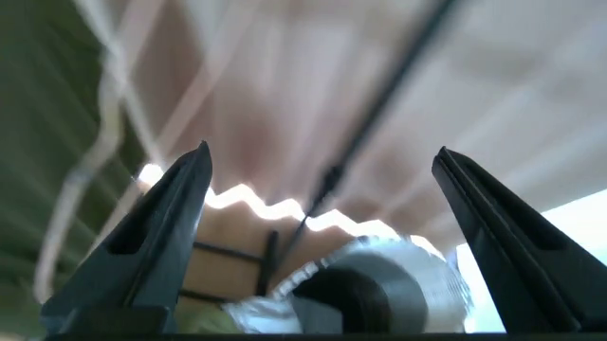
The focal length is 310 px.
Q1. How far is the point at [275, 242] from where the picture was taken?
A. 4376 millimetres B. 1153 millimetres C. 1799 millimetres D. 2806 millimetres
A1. B

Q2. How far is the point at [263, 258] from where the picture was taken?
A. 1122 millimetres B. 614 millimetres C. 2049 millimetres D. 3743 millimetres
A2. A

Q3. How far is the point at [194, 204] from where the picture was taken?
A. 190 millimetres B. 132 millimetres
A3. B

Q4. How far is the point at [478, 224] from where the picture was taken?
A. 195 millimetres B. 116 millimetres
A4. B

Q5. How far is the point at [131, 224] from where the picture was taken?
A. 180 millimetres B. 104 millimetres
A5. B

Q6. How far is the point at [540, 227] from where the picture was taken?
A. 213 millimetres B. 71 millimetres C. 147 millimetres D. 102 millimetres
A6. D

